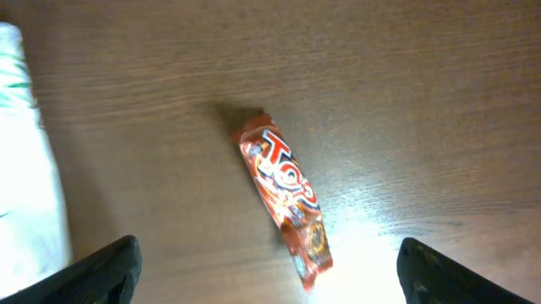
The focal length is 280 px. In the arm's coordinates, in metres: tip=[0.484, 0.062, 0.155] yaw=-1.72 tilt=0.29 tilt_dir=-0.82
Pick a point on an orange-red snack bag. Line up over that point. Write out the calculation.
Orange-red snack bag: pixel (286, 192)
Spot straight below the gripper: (236, 154)
Gap right in the image ≈ 0.040 m
Gap up in the image ≈ -0.029 m
Image right, in the arm's axes = (cos(yaw), sin(yaw)) = (cos(-1.72), sin(-1.72)) = (-0.149, -0.989)
Image up, in the arm's axes = (-sin(yaw), cos(yaw)) = (0.989, -0.149)
Move = gap right × image right + gap up × image up = 0.040 × (-0.149, -0.989) + (-0.029) × (0.989, -0.149) = (-0.035, -0.035) m
Target = tip + move = (0.484, 0.062) + (-0.035, -0.035) = (0.449, 0.027) m
Length of the move = √((-0.035)² + (-0.035)²) = 0.049 m
Lined up to begin with (within 0.02 m)? 0.049 ≥ 0.02, so no
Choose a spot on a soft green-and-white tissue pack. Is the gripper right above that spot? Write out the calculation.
Soft green-and-white tissue pack: pixel (35, 239)
Spot straight below the gripper: (236, 154)
Gap right in the image ≈ -0.152 m
Gap up in the image ≈ -0.052 m
Image right, in the arm's axes = (cos(yaw), sin(yaw)) = (cos(-1.72), sin(-1.72)) = (-0.149, -0.989)
Image up, in the arm's axes = (-sin(yaw), cos(yaw)) = (0.989, -0.149)
Move = gap right × image right + gap up × image up = -0.152 × (-0.149, -0.989) + (-0.052) × (0.989, -0.149) = (-0.029, 0.158) m
Target = tip + move = (0.484, 0.062) + (-0.029, 0.158) = (0.455, 0.220) m
Length of the move = √((-0.029)² + 0.158²) = 0.161 m
Lined up (within 0.02 m)? 0.161 ≥ 0.02, so no
